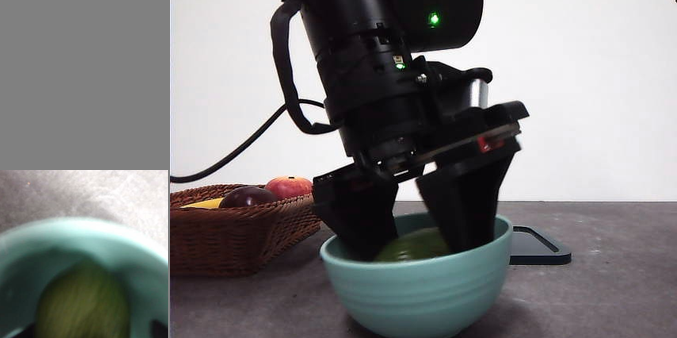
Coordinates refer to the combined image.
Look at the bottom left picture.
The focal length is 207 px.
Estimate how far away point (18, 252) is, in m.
0.121
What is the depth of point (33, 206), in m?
0.131
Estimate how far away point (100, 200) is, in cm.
13.9
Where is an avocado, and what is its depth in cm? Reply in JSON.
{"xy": [84, 327], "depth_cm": 9.0}
